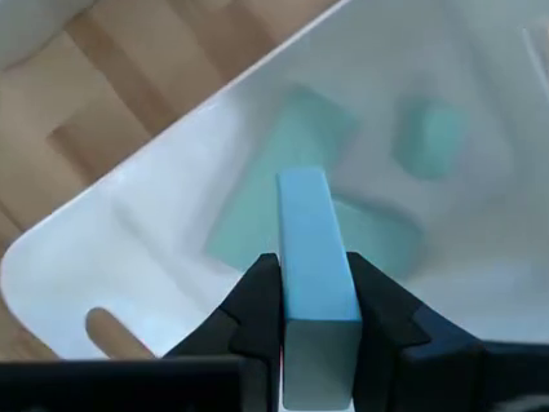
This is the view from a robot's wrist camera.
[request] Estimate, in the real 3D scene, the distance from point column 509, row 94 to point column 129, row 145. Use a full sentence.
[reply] From point column 509, row 94 to point column 129, row 145 it is 17.0 cm.
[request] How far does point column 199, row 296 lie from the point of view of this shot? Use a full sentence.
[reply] The range from the camera to point column 199, row 296 is 23.4 cm.
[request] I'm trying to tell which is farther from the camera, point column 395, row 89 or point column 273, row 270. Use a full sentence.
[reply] Comparing point column 273, row 270 and point column 395, row 89, the more distant object is point column 395, row 89.
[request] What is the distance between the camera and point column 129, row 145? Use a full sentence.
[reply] The estimated depth of point column 129, row 145 from the camera is 20.2 cm.
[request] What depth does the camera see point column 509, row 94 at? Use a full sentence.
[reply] Point column 509, row 94 appears at a camera distance of 17.1 cm.
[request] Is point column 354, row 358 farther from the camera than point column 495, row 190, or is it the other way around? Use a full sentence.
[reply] Of point column 354, row 358 and point column 495, row 190, the more remote from the camera is point column 495, row 190.
